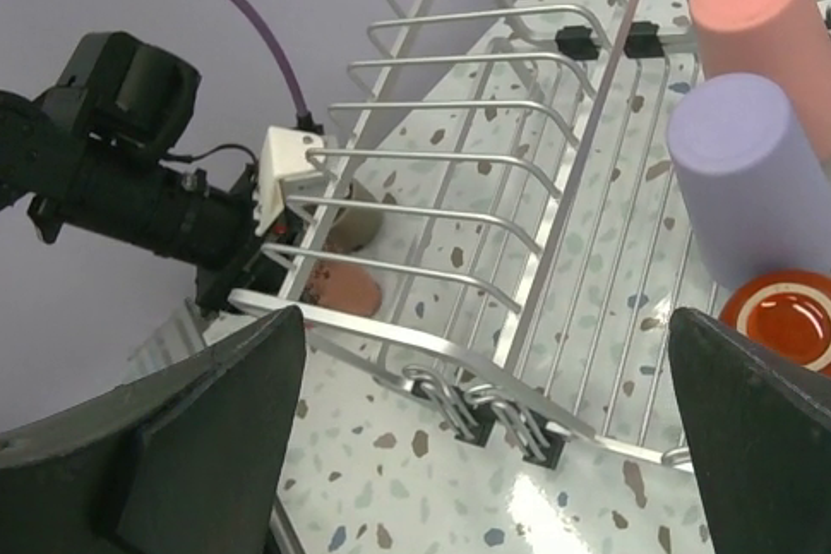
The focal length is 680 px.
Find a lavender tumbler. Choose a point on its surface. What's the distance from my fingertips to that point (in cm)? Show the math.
Where the fingertips would meet: at (485, 325), depth ≈ 14.9 cm
Lavender tumbler: at (765, 208), depth ≈ 33.7 cm
Forward = object depth − fingertip depth = 33.7 − 14.9 = 18.8 cm
Right of the fingertips ≈ 13.9 cm
Down from the fingertips ≈ -3.6 cm
Straight-line distance = √(forward² + right² + down²) = √(18.8² + 13.9² + (-3.6)²) = 23.7 cm
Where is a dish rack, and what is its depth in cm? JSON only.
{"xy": [533, 258], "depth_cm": 30.7}
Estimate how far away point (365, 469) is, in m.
0.546
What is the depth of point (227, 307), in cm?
48.0
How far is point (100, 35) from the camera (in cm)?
39.9
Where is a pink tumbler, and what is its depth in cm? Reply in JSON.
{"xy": [758, 19], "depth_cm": 34.8}
